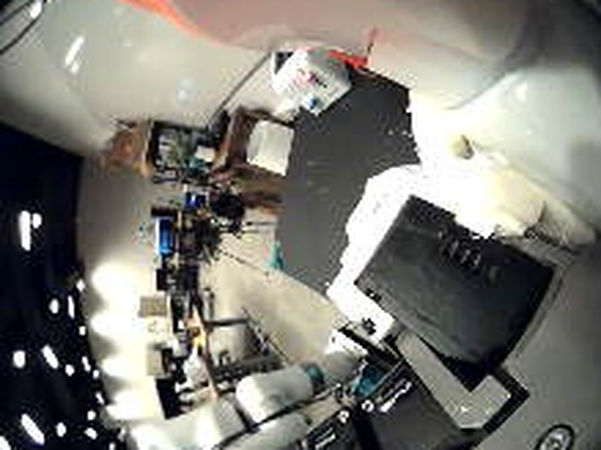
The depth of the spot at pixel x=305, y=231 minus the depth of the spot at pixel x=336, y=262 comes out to 0.1 m.
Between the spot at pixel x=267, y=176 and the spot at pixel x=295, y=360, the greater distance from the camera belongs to the spot at pixel x=295, y=360.
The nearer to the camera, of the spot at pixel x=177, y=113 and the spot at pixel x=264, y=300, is the spot at pixel x=177, y=113.
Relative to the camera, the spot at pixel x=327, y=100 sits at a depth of 0.6 m.
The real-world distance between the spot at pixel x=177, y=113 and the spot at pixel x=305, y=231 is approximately 1.7 m.
